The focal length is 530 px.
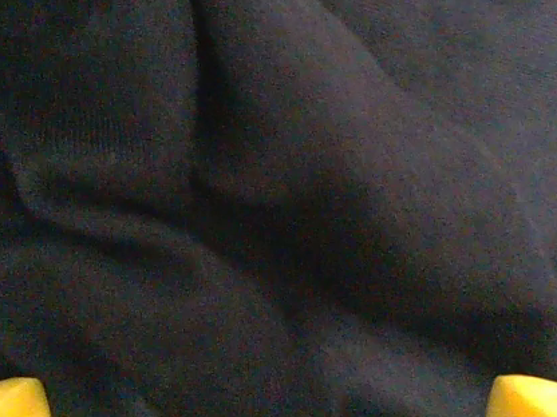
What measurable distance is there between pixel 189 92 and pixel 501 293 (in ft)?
0.238

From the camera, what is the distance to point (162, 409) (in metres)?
0.099

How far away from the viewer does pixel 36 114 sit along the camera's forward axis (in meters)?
0.086

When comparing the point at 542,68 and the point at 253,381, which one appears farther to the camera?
the point at 542,68

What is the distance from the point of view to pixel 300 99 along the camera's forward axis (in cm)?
9.4

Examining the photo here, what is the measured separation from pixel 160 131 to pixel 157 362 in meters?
0.042

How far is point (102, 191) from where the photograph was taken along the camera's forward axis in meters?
0.091

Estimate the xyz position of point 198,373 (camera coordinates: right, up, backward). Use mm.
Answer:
(-15, -30, -95)

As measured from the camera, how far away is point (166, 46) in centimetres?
8.6

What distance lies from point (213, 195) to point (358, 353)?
0.042 m

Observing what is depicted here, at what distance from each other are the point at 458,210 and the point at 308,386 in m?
0.046

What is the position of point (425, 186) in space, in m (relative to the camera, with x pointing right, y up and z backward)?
(0.029, 0.004, -0.105)

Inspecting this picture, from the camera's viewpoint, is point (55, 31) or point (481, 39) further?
point (481, 39)

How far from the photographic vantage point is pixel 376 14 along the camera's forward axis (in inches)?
4.44

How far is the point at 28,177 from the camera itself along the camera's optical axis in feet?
0.284

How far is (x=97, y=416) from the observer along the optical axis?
9.7 centimetres

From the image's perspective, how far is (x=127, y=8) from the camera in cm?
8.3

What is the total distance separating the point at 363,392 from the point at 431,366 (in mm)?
17

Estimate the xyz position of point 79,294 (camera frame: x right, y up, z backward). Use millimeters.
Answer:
(-34, -15, -90)

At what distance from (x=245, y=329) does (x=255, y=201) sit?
0.079 ft

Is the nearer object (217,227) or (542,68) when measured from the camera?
(217,227)
